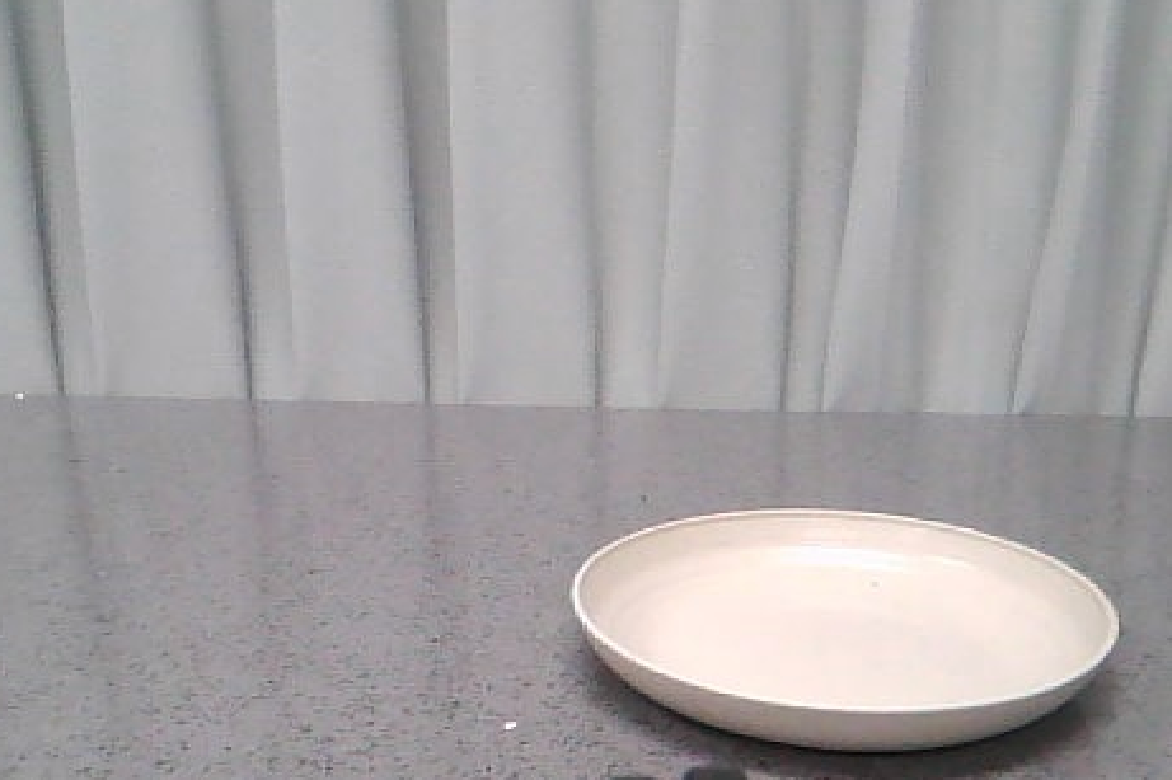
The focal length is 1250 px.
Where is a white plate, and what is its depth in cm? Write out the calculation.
Position in the image: (842, 631)
Edges: (579, 616), (1112, 643)
Apparent span = sqrt((1112 - 579)^2 + (643 - 616)^2) = 534 px
Actual span: about 18.7 cm
Depth = focal length * actual span / apparent span = 1250 * 18.7 / 534 = 43.8 cm
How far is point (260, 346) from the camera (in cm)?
88.4
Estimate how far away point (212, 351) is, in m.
0.877
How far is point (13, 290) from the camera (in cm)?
86.7
